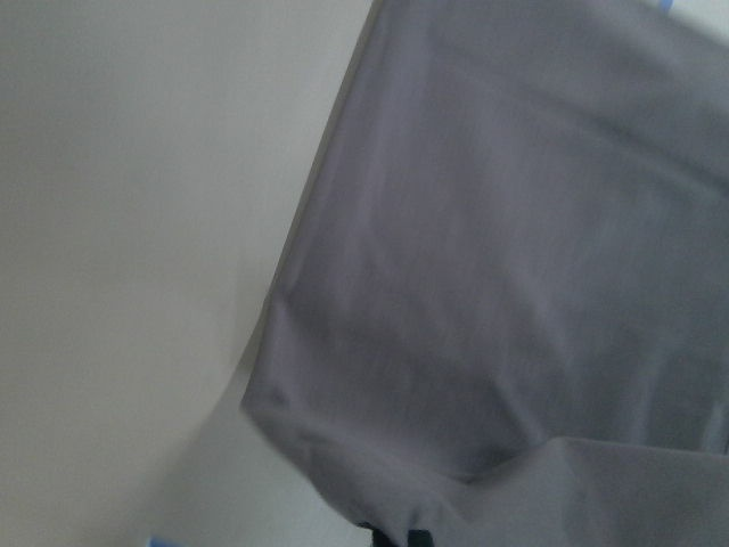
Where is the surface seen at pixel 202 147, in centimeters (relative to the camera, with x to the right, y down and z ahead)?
(-8.6, -6.8, 28.0)

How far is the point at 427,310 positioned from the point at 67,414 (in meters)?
0.20

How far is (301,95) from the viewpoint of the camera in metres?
0.29

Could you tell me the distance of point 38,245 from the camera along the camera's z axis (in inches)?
10.31

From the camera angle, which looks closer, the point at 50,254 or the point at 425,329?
the point at 50,254

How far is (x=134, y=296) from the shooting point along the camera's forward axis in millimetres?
274

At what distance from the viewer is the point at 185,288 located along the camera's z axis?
11.01 inches

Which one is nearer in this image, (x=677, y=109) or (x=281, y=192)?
(x=281, y=192)

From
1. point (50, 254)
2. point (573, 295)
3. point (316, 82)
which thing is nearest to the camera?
point (50, 254)

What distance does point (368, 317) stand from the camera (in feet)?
0.98

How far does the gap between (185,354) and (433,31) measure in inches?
9.14

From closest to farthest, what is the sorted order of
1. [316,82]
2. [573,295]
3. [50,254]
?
[50,254] → [316,82] → [573,295]

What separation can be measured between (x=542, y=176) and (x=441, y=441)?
174mm

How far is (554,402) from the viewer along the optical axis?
32.6 centimetres

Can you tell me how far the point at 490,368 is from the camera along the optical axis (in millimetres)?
315

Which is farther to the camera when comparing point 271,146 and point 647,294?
point 647,294

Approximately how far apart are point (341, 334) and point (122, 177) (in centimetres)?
14.1

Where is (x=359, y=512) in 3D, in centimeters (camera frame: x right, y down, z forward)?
(-0.2, 7.9, 17.7)

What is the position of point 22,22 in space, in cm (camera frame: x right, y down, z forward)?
(-16.9, -12.5, 25.9)

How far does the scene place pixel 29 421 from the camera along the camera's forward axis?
0.26m

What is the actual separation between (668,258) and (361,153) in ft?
0.72

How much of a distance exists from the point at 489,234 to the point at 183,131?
182 millimetres

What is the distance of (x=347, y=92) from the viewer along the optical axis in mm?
299
